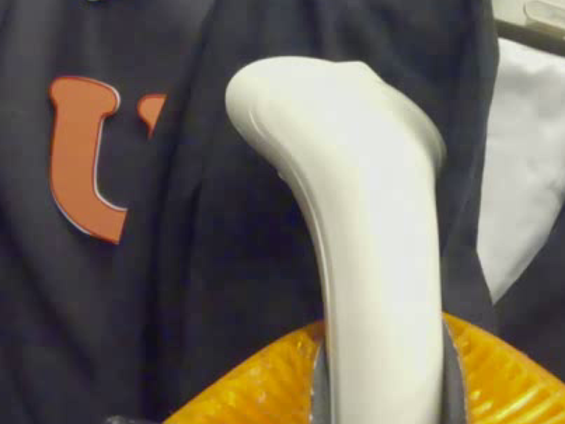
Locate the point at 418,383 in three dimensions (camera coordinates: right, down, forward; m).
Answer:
(0.030, 0.049, 0.102)

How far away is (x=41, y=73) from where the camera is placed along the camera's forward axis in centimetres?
69.5

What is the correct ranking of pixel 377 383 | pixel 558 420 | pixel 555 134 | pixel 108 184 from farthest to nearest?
pixel 108 184, pixel 555 134, pixel 377 383, pixel 558 420

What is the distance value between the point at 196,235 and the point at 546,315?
0.196 m

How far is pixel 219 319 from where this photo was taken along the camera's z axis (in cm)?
24.8

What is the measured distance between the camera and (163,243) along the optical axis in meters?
0.270

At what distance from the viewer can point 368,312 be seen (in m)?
0.112

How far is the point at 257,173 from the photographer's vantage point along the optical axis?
236 millimetres

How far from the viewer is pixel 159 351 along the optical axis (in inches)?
11.49

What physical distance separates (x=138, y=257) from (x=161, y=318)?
45mm

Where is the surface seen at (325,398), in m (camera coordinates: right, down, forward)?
(0.008, 0.051, 0.102)

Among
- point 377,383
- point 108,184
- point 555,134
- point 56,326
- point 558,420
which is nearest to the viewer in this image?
point 558,420

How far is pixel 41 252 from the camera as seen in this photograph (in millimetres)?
777

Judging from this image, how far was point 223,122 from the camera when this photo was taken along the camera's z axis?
0.796 ft

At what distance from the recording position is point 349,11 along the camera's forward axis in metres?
0.230

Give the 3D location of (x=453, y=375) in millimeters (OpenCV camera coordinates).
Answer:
(39, 47, 101)

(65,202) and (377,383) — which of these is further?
(65,202)

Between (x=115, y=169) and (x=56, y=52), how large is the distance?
0.260 metres

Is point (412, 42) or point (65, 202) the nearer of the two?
point (412, 42)

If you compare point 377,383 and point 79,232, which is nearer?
point 377,383

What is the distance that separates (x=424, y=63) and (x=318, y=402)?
0.652 ft

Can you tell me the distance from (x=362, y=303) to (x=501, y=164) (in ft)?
0.519

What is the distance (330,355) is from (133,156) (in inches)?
26.24
